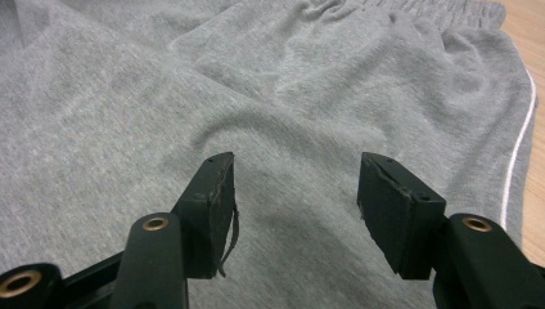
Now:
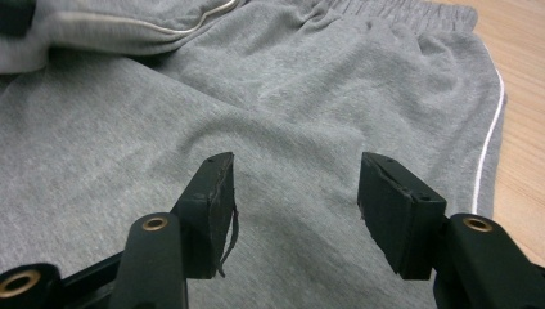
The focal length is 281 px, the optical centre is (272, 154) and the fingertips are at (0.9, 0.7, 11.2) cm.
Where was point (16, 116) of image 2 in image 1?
[17, 101]
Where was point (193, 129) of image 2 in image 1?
[208, 123]
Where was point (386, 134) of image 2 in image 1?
[409, 135]
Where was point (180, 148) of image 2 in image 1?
[194, 143]
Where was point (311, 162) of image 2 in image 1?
[331, 163]
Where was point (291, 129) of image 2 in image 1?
[311, 127]
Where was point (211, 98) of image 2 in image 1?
[228, 90]
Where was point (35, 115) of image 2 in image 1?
[37, 99]
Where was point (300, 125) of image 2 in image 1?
[319, 122]
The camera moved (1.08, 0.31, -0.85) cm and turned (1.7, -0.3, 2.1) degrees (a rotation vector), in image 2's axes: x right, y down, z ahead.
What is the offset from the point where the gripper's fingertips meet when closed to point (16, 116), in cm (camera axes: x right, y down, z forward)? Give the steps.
Match in image 1: (17, 101)
Lens distortion: small
With the camera's turn undone = (17, 101) rotated by (-1.7, 0.3, -2.1) degrees = (19, 119)
Parallax in x = 19 - 16 = 3 px, too small to triangulate
Depth by eye ≈ 17.5 cm
Right of the camera ≈ -16.1 cm
Down from the camera ≈ -2.4 cm
Offset = (right, down, depth) - fingertips = (-16.1, -2.4, 17.5) - (0.9, 0.7, 11.2) = (-17.0, -3.1, 6.3) cm
Between the fingers? no
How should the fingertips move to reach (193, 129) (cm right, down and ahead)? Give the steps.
Match in image 1: (208, 123)
Lens distortion: small
With the camera's turn undone = (208, 123) rotated by (-1.7, 0.3, -2.1) degrees = (209, 134)
Parallax in x = 209 - 193 = 16 px
Pixels from centre = 209 - 272 = -63 px
Depth = (focal length × move right - pixels from centre × move ahead) / parallax = (281 × 1.08 - (-63) × (-0.85)) / 16 = (303.48 - 53.55) / 16 = 249.93 / 16 = 15.6 cm
Right of the camera = (x - centre x) × depth / focal length = (193 - 272) × 15.6 / 281 = -4.4 cm
Down from the camera = (y - centre y) × depth / focal length = (129 - 154) × 15.6 / 281 = -1.4 cm
Offset = (right, down, depth) - fingertips = (-4.4, -1.4, 15.6) - (0.9, 0.7, 11.2) = (-5.3, -2.1, 4.4) cm
Between the fingers? no
